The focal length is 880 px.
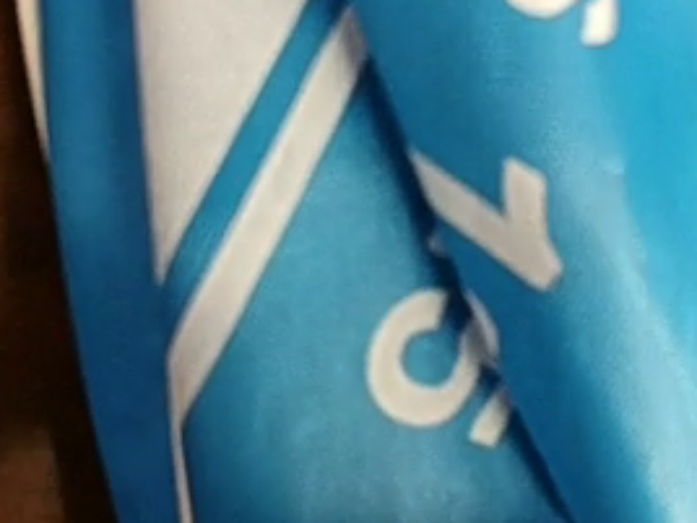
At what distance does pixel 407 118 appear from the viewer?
0.228ft

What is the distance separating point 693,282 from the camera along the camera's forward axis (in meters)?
0.08

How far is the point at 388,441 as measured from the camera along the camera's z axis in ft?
0.26

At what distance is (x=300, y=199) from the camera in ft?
0.24

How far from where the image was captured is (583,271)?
0.230 ft

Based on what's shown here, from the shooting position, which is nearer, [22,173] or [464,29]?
[464,29]

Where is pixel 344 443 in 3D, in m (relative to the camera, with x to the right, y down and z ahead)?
(0.000, 0.016, 0.078)

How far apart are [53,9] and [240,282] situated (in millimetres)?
30

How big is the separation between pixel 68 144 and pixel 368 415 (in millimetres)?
36

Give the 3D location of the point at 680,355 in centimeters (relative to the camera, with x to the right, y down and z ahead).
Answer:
(3.0, 0.9, 7.6)

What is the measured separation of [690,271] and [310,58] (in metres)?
0.04

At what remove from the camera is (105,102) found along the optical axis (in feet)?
0.24

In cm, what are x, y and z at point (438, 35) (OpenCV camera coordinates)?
(0.7, -1.8, 6.6)

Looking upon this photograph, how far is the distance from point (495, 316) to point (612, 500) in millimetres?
22

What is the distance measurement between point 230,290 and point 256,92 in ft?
0.06

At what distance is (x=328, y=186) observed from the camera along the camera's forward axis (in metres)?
0.07

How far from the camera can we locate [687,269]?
0.247ft

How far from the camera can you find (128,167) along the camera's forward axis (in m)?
0.07
